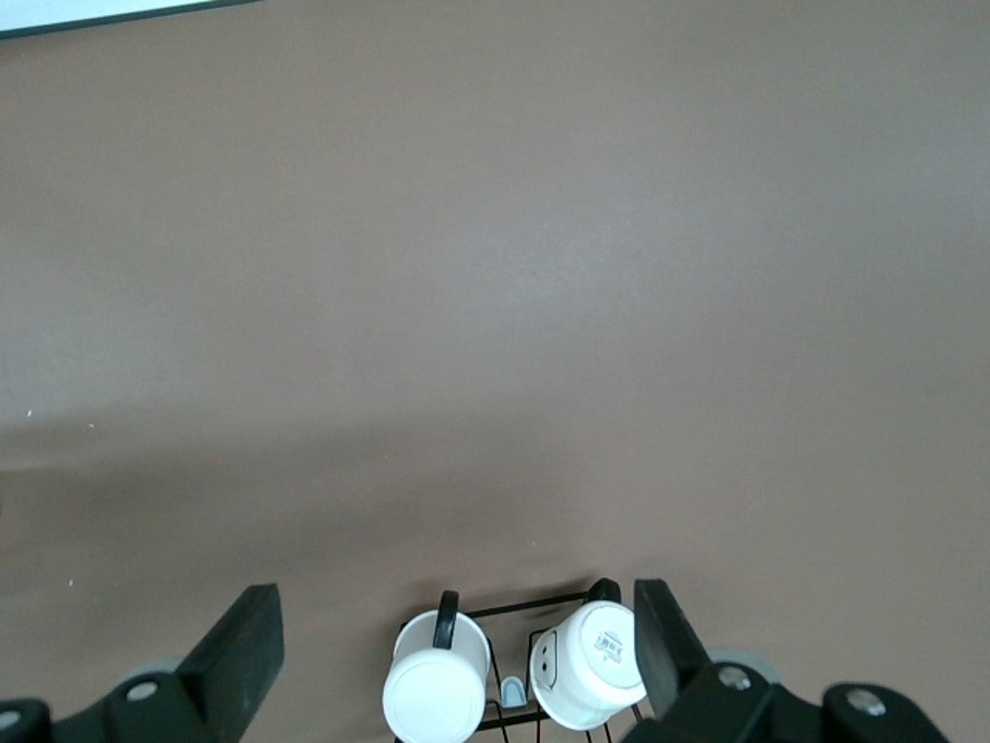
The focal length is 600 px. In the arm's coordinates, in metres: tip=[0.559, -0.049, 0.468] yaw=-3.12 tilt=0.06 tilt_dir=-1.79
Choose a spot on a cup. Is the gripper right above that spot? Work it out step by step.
Cup: at (441, 657)
Going straight down, the gripper lands at: (478, 406)
Offset right in the picture ≈ -0.032 m
Offset up in the picture ≈ -0.204 m
Picture right, in the arm's axes = (cos(yaw), sin(yaw)) = (cos(-3.12), sin(-3.12)) = (-1.000, -0.022)
Picture up, in the arm's axes = (-sin(yaw), cos(yaw)) = (0.022, -1.000)
Move = offset right * picture right + offset up * picture up = -0.032 * (-1.000, -0.022) + (-0.204) * (0.022, -1.000) = (0.028, 0.205) m
New position = tip + move = (0.559, -0.049) + (0.028, 0.205) = (0.587, 0.156) m
Distance to move = sqrt(0.028^2 + 0.205^2) = 0.207 m
Lined up (within 0.02 m)? 0.207 >= 0.02, so no
